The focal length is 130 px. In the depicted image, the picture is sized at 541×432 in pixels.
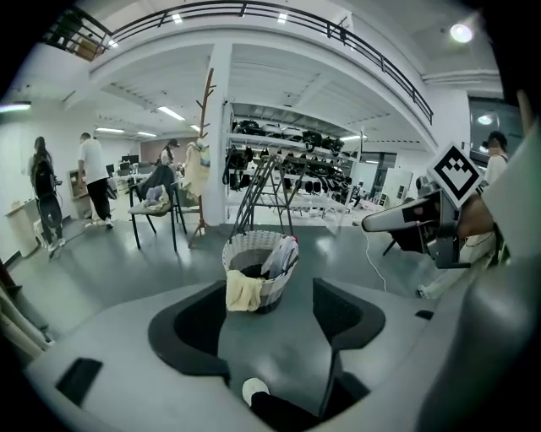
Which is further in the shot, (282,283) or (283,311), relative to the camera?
(283,311)

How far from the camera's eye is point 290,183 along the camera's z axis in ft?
7.237

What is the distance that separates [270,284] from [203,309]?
18.69 inches

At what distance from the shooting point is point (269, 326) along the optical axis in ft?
2.018

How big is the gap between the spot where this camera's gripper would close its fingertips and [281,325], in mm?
780

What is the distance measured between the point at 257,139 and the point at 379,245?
2270 mm

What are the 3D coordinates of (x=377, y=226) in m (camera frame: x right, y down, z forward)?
(0.163, 0.013, 0.159)

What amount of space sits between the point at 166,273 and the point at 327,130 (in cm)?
287.4

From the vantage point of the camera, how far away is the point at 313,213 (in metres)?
2.766

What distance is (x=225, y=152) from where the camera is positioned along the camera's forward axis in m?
1.359

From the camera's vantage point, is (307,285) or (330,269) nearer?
(307,285)

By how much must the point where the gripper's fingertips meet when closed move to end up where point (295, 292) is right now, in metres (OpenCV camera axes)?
(0.185, 0.498, 0.750)

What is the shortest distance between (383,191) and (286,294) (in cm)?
480.1

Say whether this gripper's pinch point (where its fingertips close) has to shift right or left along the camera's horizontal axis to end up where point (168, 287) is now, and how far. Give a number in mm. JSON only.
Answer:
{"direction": "left", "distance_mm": 746}

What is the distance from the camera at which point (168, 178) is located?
1.086m

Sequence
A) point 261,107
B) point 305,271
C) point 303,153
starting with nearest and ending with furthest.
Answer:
point 305,271 → point 261,107 → point 303,153

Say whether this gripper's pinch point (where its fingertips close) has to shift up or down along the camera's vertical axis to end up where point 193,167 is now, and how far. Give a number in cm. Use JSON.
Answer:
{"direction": "up", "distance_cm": 48.9}

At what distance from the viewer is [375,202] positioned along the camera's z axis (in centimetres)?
400.9

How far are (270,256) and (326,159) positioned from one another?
2252mm

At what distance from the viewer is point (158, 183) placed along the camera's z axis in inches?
40.17

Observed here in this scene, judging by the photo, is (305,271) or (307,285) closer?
(307,285)

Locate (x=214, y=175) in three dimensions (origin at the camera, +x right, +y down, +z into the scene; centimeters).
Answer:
(-62.7, -48.4, 134.9)

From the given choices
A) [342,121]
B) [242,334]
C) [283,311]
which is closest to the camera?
[242,334]

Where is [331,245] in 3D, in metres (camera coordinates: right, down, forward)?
(0.783, 0.349, 1.491)

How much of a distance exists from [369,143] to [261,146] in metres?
4.912

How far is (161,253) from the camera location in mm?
1013

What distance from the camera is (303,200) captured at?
6.619 feet
